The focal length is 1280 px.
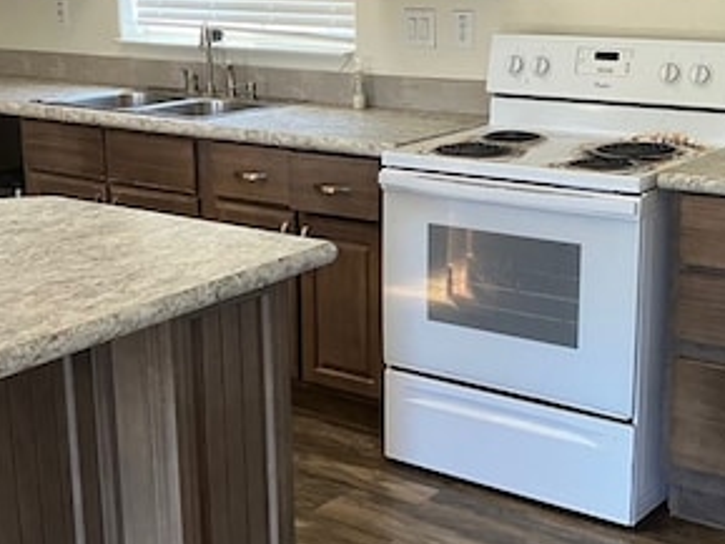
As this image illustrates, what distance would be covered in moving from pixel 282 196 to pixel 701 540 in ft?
4.95

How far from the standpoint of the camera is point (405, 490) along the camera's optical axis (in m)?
3.38

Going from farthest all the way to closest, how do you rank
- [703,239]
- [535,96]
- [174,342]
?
[535,96], [703,239], [174,342]

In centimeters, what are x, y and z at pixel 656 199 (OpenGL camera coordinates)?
(68, 17, -298)

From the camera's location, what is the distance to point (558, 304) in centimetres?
310

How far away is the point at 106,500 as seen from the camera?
2205mm

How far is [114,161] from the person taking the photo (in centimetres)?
413

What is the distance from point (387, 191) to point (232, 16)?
4.98 ft

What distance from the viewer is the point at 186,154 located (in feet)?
12.9

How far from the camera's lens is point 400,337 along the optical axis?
11.1 feet

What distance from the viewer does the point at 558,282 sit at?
309 centimetres

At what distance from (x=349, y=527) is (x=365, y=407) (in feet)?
2.50

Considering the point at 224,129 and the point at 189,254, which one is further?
the point at 224,129

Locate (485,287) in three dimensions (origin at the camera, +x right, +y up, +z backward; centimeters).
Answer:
(31, -4, -322)

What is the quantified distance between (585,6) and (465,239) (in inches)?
35.2

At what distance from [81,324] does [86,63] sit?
11.3 feet

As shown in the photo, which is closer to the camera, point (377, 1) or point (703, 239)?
point (703, 239)

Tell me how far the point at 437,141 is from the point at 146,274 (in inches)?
63.4

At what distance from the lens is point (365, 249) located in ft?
11.8

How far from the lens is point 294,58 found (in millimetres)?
4375

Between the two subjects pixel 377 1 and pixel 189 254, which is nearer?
pixel 189 254

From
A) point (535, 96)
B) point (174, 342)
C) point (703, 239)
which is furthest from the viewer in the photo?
point (535, 96)

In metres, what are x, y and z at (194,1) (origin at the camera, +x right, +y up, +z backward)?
(-0.62, 0.99, -4.65)
